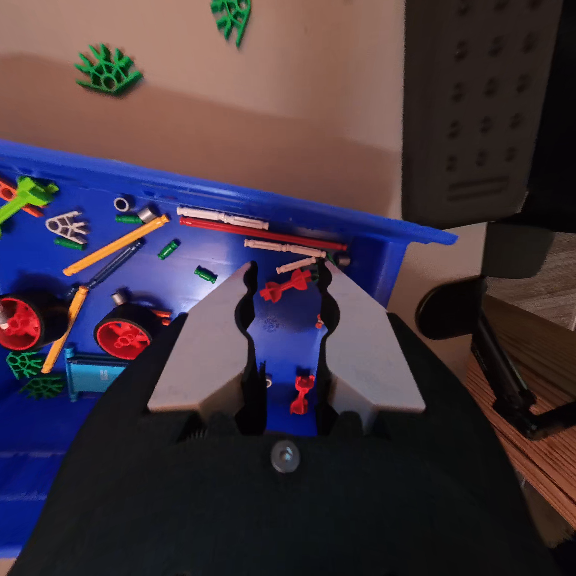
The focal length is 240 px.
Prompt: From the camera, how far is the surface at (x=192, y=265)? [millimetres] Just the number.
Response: 193

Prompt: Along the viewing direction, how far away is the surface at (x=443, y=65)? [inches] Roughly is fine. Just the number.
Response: 6

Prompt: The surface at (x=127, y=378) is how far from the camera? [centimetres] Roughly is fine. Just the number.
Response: 7

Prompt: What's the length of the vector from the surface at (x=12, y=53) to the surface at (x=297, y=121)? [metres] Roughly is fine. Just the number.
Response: 0.17

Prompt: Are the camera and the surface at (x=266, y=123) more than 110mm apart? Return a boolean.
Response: True

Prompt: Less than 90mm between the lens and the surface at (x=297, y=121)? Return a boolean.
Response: False

